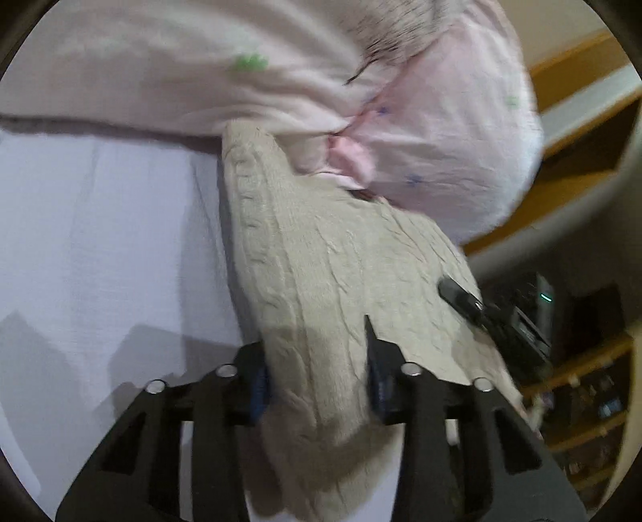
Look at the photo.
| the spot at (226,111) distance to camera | 14.9 cm |
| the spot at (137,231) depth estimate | 11.9 cm |
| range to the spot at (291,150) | 21.0 cm |
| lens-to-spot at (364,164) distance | 27.5 cm |
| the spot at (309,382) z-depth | 8.6 cm |
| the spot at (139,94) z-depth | 10.4 cm |
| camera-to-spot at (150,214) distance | 13.0 cm |
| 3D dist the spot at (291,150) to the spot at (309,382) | 19.3 cm |
